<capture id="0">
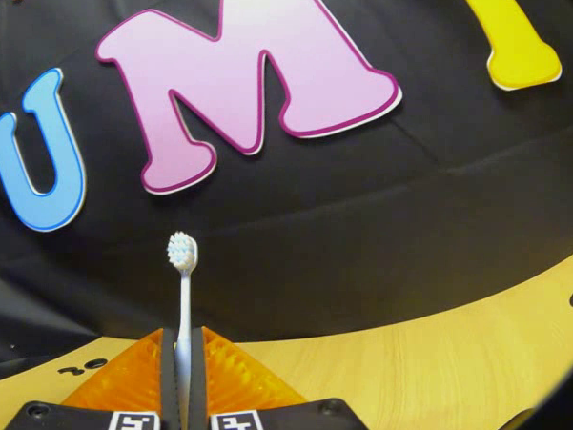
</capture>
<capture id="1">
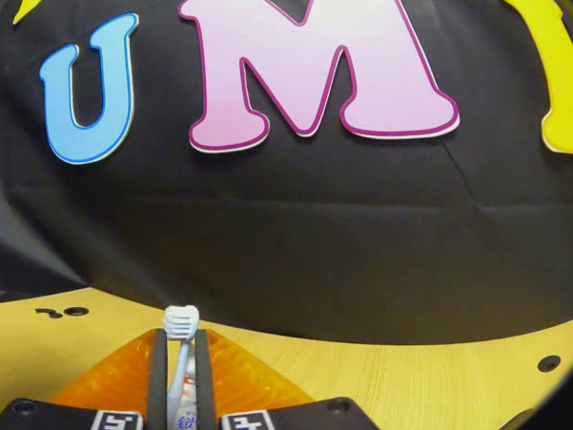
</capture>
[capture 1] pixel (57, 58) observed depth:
439 mm
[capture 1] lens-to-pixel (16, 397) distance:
177 mm
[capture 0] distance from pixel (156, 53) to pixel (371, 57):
283 mm
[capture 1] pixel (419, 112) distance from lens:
324 mm
